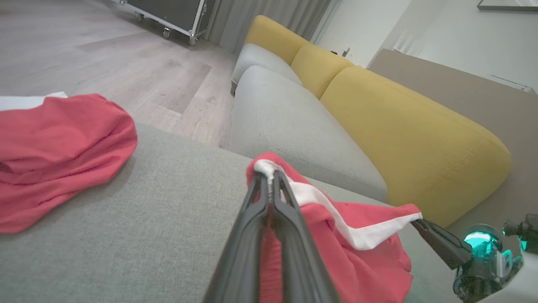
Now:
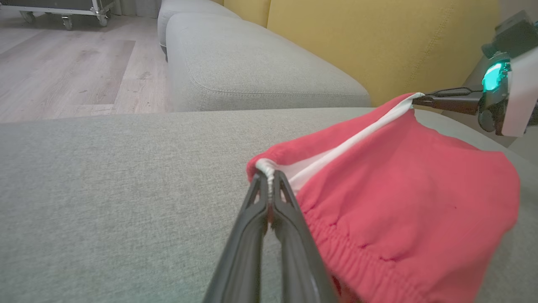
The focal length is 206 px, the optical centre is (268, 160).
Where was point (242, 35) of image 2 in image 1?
[303, 106]
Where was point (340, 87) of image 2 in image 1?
[366, 176]
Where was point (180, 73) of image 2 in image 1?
[252, 122]
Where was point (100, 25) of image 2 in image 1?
[189, 44]
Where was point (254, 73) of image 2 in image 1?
[306, 145]
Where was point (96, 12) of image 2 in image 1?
[191, 34]
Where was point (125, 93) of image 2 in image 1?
[192, 108]
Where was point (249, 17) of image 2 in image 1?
[309, 84]
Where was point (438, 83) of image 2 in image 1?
[446, 203]
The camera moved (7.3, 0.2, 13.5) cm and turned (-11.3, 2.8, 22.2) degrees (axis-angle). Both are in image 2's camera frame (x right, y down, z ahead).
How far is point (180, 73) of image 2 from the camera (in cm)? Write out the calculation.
Match in image 1: (252, 122)
Lens distortion: small
With the camera's turn undone = (252, 122) rotated by (11.3, -2.8, -22.2) degrees = (219, 90)
Shift in x = 219 - 180 = 39 px
Pixels from centre = 219 - 268 = -49 px
Depth = (focal length * move right - pixels from centre * move ahead) / shift = (206 * 7.3 - (-49) * 13.5) / 39 = (1503.8 - (-661.5)) / 39 = 2165.3 / 39 = 55.5 cm
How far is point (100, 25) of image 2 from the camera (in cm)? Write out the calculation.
Match in image 1: (189, 44)
Lens distortion: too large to triangulate
Estimated depth ≈ 191.3 cm
